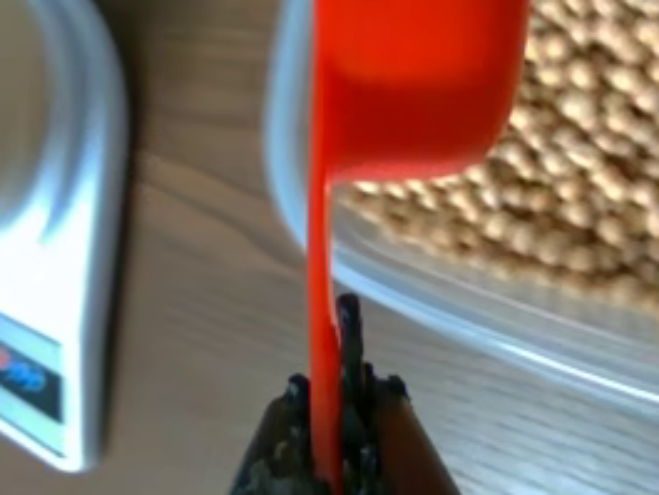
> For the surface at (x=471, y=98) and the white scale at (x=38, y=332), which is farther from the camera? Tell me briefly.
The white scale at (x=38, y=332) is further.
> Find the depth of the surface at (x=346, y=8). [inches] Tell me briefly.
Looks like 3.7 inches.
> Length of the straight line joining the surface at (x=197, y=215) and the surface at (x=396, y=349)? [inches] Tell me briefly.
4.1 inches
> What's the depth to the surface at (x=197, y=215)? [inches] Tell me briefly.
Looks like 13.0 inches.
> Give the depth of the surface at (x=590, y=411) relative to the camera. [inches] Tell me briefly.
Close to 9.5 inches.
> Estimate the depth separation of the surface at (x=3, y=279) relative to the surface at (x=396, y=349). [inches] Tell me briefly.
My estimate is 3.9 inches.
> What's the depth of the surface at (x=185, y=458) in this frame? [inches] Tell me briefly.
I'd estimate 13.5 inches.
